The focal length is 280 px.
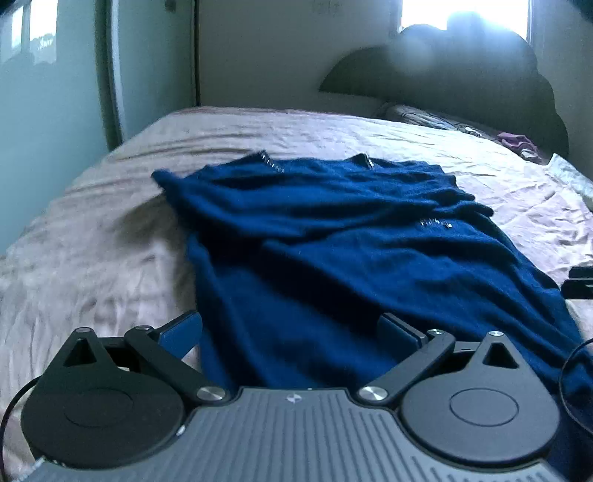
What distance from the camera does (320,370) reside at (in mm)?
164

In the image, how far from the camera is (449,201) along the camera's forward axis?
0.34 meters

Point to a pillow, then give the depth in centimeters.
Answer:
(426, 116), 104.0 centimeters

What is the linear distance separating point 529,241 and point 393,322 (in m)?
0.36

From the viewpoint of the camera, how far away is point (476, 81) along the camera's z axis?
3.893 ft

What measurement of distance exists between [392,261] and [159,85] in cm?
130.8

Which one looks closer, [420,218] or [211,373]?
[211,373]

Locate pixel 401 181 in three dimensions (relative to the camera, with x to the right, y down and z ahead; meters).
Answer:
(0.159, -0.099, 0.374)

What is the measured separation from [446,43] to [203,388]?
73.33 inches

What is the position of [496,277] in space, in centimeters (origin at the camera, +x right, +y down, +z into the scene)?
(22.0, 3.0, 23.7)

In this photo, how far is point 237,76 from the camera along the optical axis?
137.3 cm

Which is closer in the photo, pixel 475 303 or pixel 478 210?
pixel 475 303

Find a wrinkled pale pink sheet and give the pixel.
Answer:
(92, 241)

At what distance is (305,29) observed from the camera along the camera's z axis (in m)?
1.18

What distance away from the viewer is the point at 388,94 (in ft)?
4.46

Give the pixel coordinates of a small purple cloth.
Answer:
(519, 142)

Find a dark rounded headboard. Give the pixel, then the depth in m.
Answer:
[463,81], 1.208 m

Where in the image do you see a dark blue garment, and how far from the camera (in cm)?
[333, 241], 26.4 cm

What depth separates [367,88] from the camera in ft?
4.46

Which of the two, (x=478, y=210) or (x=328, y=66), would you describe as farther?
(x=328, y=66)

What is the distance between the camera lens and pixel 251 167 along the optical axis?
379mm

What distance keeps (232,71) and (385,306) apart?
1647 millimetres
